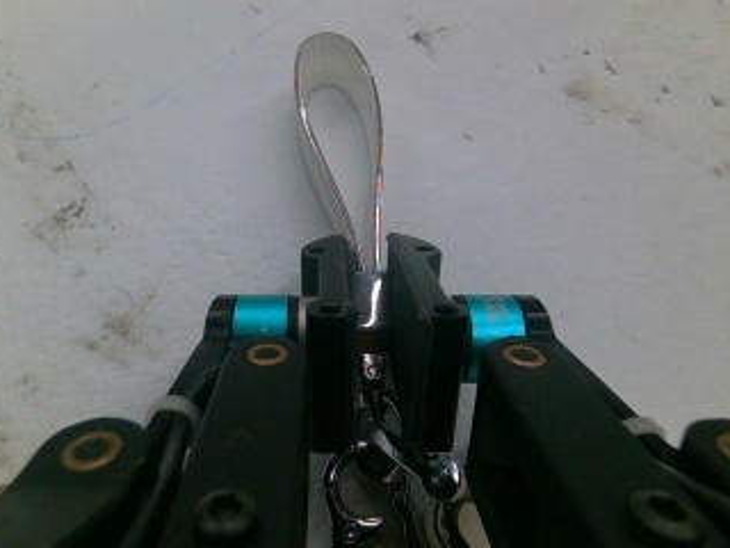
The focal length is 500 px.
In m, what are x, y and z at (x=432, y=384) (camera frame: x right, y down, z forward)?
(0.010, 0.017, 0.079)

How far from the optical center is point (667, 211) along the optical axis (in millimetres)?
132

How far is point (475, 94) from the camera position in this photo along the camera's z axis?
0.151 metres

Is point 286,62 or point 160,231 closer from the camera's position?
point 160,231

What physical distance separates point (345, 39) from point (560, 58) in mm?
67

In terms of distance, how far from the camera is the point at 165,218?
0.125 metres

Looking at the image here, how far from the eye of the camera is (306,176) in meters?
0.133

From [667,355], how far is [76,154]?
158 mm

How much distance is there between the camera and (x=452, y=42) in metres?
0.162

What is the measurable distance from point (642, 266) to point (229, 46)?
0.447ft

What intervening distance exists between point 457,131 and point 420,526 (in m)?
0.104

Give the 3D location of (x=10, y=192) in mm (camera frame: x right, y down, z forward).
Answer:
(-97, -22, 127)

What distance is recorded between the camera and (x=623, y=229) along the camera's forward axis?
12.9cm

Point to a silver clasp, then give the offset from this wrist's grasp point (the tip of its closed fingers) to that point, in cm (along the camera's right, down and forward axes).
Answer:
(363, 480), offset (0.0, 2.7, -3.1)

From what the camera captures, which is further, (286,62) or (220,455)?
(286,62)

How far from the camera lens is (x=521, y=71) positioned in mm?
156

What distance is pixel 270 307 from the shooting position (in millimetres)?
83

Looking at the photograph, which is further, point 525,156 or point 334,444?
point 525,156
